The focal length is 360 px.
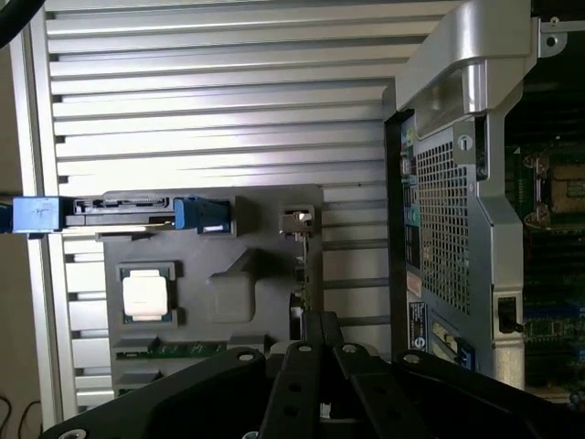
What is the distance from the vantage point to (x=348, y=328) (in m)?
0.368

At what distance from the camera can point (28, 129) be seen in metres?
0.364

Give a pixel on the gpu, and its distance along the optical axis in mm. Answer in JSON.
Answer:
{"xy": [301, 266], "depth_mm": 292}

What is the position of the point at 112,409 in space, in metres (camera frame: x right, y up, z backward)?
(-0.040, -0.041, -0.079)

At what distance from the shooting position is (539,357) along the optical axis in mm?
346

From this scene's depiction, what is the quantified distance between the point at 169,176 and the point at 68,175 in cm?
10.6

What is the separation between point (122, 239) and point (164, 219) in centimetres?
14.2

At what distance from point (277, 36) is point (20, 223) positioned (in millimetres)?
276

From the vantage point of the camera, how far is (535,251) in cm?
34.0

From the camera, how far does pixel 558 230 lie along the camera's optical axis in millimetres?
338

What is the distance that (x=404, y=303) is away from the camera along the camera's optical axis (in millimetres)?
349

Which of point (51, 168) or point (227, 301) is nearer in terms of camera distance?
point (227, 301)

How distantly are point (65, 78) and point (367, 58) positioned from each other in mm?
306

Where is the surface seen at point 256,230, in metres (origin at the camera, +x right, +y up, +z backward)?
(-0.035, -0.006, -0.355)

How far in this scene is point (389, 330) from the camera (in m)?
0.366

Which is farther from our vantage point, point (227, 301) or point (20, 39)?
point (20, 39)

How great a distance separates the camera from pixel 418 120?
299 millimetres

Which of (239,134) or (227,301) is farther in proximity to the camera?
(239,134)
